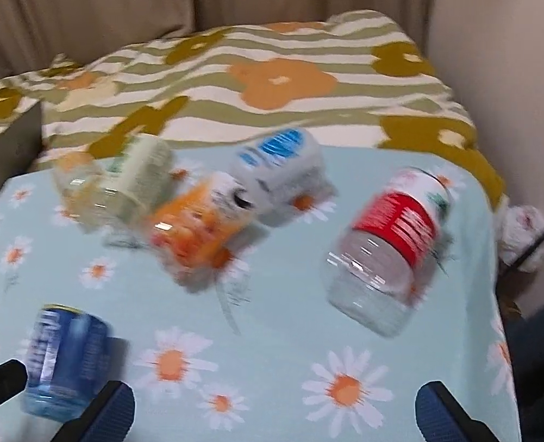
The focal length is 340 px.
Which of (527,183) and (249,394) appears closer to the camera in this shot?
(249,394)

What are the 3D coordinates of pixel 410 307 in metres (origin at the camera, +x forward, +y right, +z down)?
(0.246, 0.112, 0.066)

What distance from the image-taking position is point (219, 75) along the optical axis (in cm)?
84.9

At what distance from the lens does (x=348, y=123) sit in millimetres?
562

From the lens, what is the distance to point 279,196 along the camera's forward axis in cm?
29.5

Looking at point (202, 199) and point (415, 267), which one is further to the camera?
point (202, 199)

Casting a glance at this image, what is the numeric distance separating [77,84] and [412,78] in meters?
1.147

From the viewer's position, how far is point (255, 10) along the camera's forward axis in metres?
1.281

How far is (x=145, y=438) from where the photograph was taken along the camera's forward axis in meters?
0.196

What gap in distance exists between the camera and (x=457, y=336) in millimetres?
224

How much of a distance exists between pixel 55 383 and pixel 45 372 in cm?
1.1

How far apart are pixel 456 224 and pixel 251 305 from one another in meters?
0.207

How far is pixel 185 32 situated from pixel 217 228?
51.54 inches

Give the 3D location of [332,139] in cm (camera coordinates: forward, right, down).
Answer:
(54.1, 9.9, -13.8)

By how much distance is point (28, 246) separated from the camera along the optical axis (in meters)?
0.344

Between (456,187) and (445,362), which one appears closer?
(445,362)

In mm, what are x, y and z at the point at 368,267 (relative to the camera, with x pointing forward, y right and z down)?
(227, 68, 31)

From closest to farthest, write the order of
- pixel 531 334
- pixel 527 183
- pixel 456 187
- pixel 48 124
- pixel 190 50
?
pixel 531 334 < pixel 456 187 < pixel 527 183 < pixel 48 124 < pixel 190 50

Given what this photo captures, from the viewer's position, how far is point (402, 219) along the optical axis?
0.228 meters

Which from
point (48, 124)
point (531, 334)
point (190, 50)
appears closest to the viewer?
point (531, 334)

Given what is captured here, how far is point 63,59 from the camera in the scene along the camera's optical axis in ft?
4.657

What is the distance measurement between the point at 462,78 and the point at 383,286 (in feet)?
3.469

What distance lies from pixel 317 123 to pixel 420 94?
33.7 centimetres
